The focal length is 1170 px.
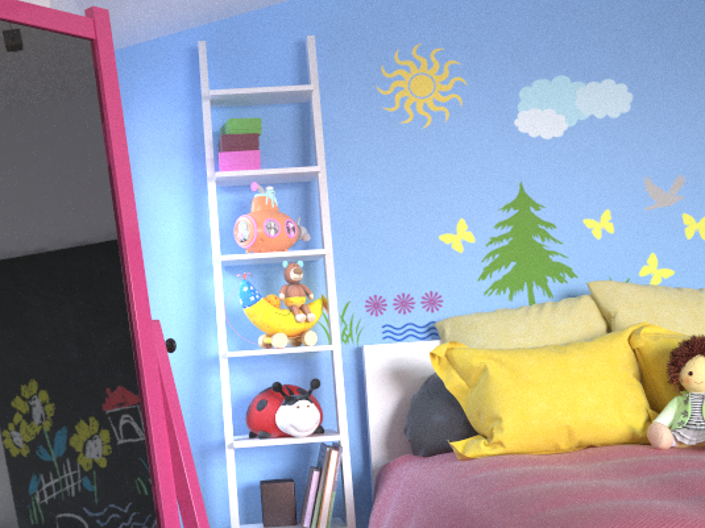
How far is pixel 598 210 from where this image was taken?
4.11 metres

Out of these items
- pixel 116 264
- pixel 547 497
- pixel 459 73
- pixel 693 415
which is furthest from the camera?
pixel 459 73

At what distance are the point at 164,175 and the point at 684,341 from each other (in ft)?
5.80

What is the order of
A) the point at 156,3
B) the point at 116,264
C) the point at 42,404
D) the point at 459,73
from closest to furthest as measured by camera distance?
the point at 42,404 < the point at 116,264 < the point at 156,3 < the point at 459,73

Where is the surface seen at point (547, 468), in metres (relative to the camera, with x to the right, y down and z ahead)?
(0.49, 0.52, 2.94)

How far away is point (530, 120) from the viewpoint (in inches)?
162

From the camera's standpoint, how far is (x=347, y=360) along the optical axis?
3970 millimetres

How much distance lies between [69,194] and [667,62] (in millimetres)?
2708

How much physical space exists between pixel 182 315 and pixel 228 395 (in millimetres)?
403

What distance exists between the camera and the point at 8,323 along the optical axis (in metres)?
1.90

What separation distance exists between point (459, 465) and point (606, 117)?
59.0 inches

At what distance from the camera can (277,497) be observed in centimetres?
371

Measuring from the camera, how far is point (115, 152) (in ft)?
7.12

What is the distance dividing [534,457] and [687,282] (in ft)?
4.01

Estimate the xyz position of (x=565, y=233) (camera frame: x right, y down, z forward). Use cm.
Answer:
(74, -10, 409)

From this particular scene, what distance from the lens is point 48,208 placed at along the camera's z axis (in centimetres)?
202

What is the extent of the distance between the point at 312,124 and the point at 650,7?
1.27 m

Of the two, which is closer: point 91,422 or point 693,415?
point 91,422

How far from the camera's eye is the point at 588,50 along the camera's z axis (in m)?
4.15

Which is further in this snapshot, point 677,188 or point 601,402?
point 677,188

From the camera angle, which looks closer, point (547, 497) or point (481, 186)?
point (547, 497)

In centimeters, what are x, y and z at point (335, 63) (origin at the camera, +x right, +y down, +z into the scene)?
(-6, -68, 404)

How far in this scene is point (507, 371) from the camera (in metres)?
3.41
